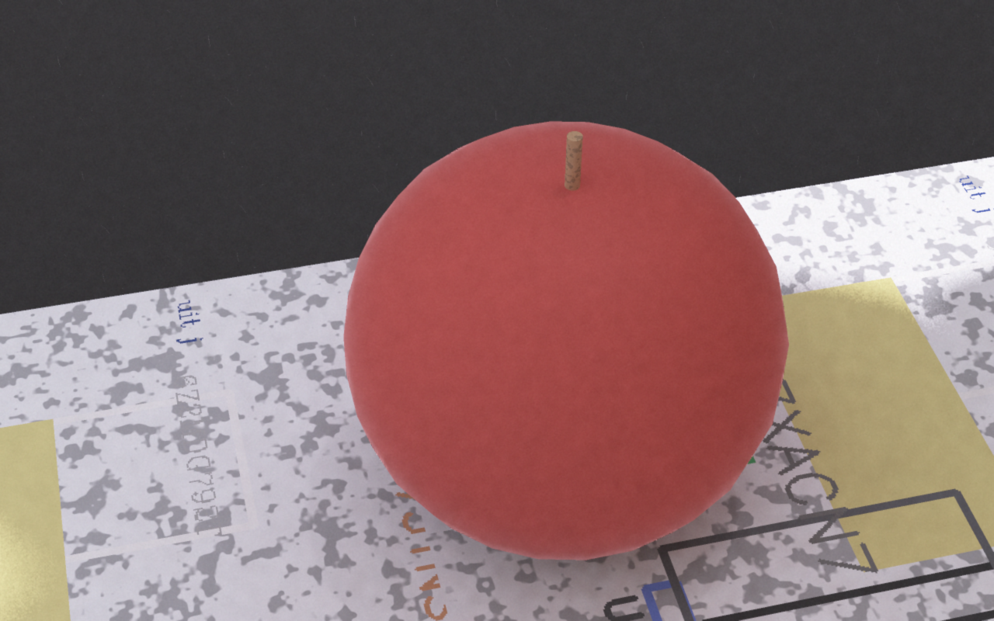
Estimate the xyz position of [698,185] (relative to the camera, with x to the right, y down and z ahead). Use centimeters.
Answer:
(3.3, -2.1, 29.2)

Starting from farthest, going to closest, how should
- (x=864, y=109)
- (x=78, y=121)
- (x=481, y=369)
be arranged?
(x=864, y=109) → (x=78, y=121) → (x=481, y=369)

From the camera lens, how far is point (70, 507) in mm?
326

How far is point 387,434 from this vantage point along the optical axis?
0.952 feet

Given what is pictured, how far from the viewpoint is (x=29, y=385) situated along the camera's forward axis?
348 mm

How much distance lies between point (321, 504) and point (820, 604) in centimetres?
9.2

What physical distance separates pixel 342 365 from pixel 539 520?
0.081m

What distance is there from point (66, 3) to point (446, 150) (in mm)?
188

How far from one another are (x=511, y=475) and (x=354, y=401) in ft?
0.122

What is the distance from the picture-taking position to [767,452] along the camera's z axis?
33.7 centimetres

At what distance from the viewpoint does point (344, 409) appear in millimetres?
344

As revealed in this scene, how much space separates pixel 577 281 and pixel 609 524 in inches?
1.62

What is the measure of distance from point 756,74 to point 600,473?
1.891 feet

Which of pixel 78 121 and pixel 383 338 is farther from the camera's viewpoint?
pixel 78 121

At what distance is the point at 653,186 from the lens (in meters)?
0.286

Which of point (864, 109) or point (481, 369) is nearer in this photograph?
point (481, 369)

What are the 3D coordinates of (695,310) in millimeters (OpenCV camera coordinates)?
(31, 0, 277)

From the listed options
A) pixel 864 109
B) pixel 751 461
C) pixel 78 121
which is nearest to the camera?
pixel 751 461

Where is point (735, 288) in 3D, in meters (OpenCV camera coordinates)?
(0.038, -0.004, 0.283)

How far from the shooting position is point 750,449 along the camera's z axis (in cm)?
29.4

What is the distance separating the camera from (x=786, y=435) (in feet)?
1.115

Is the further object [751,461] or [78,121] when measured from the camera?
[78,121]

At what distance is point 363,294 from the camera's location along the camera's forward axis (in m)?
0.293
